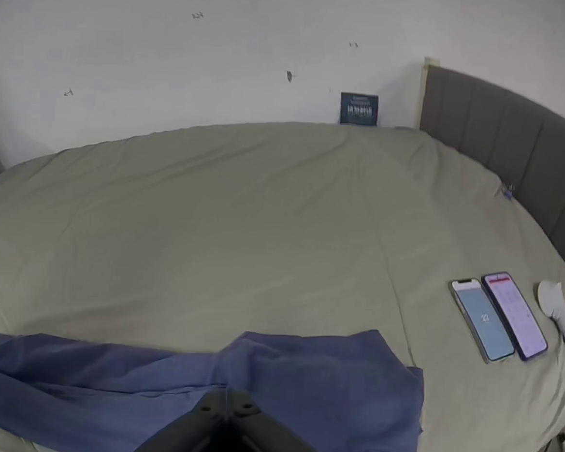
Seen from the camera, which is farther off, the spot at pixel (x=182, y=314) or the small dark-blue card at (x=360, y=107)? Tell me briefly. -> Farther: the small dark-blue card at (x=360, y=107)
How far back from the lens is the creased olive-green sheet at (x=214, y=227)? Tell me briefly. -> It's 46.1 cm away.
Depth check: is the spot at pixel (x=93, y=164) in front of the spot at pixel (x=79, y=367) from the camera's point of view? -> No.
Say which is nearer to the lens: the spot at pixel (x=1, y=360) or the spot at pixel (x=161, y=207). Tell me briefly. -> Pretty sure it's the spot at pixel (x=1, y=360).
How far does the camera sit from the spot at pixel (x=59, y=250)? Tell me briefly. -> Close to 40.0 cm.
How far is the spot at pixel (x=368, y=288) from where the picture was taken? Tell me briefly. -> Depth: 37.6 cm.
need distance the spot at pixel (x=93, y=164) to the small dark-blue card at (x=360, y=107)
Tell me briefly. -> I get 110.0 cm.
